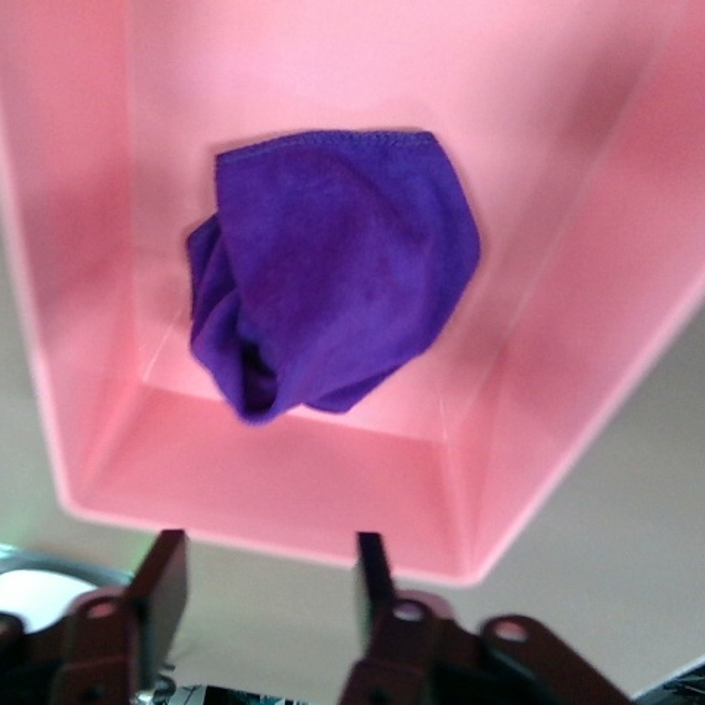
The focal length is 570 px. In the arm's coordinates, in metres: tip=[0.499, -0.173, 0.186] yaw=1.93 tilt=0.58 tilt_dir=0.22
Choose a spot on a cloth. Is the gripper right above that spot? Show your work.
Cloth: at (331, 309)
Where the gripper would land: (311, 293)
Gap right in the picture: about 0.009 m
Gap up in the picture: about -0.007 m
Picture right, in the arm's axes = (cos(yaw), sin(yaw)) = (cos(1.93), sin(1.93)) = (-0.352, 0.936)
Picture up, in the arm's axes = (-sin(yaw), cos(yaw)) = (-0.936, -0.352)
Move = gap right * picture right + gap up * picture up = 0.009 * (-0.352, 0.936) + (-0.007) * (-0.936, -0.352) = (0.003, 0.011) m
Goal = tip + move = (0.499, -0.173) + (0.003, 0.011) = (0.502, -0.162) m
Length of the move = sqrt(0.003^2 + 0.011^2) = 0.011 m
Lined up (within 0.02 m)? 0.011 < 0.02, so yes
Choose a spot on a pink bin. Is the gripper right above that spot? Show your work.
Pink bin: at (279, 516)
Where the gripper would land: (311, 293)
Gap right in the picture: about -0.018 m
Gap up in the picture: about -0.140 m
Picture right, in the arm's axes = (cos(yaw), sin(yaw)) = (cos(1.93), sin(1.93)) = (-0.352, 0.936)
Picture up, in the arm's axes = (-sin(yaw), cos(yaw)) = (-0.936, -0.352)
Move = gap right * picture right + gap up * picture up = -0.018 * (-0.352, 0.936) + (-0.140) * (-0.936, -0.352) = (0.137, 0.032) m
Goal = tip + move = (0.499, -0.173) + (0.137, 0.032) = (0.636, -0.141) m
Length of the move = sqrt(0.137^2 + 0.032^2) = 0.141 m
Lined up (within 0.02 m)? 0.141 >= 0.02, so no
